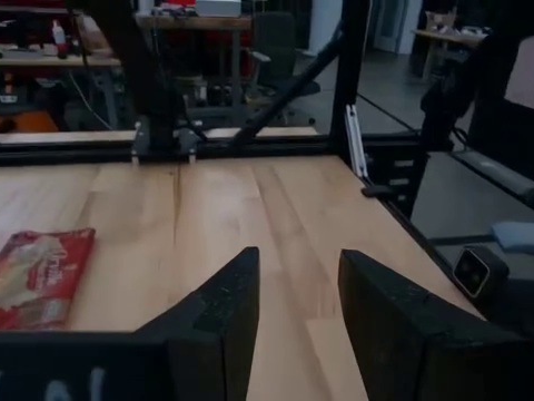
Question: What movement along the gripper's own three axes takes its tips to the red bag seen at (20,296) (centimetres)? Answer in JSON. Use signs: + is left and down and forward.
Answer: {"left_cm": 27.4, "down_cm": 16.4, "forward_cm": 22.1}

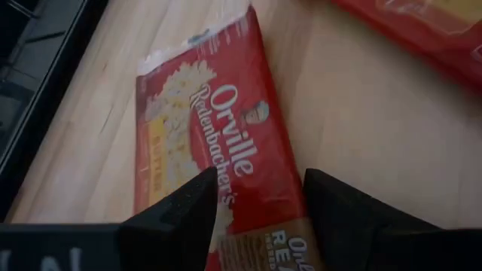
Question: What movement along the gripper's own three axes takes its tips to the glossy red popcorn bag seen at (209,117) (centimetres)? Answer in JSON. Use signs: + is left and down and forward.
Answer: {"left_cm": 2.8, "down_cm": -2.0, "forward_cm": 3.1}

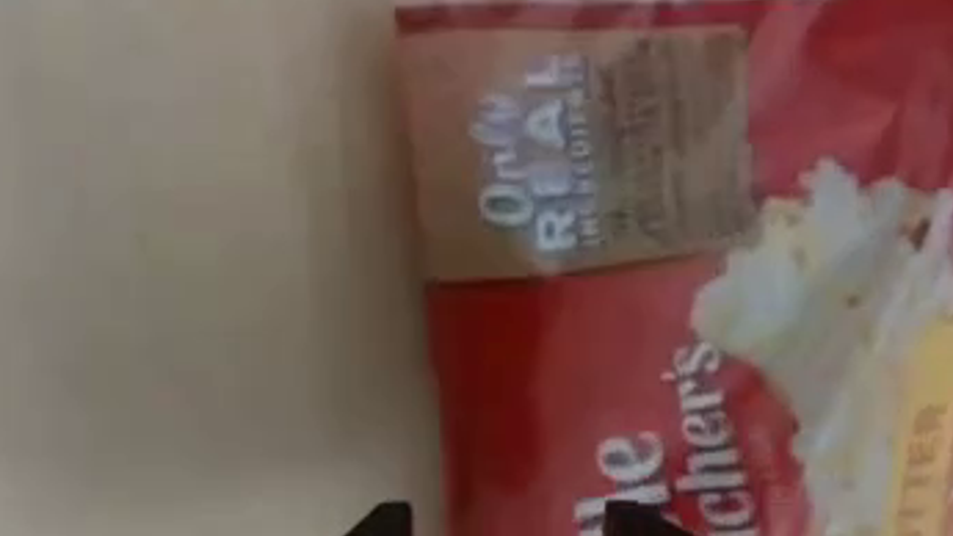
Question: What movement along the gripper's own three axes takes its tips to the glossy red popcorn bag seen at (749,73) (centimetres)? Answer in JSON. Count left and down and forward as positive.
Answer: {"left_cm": -3.0, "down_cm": -5.2, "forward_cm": 2.7}

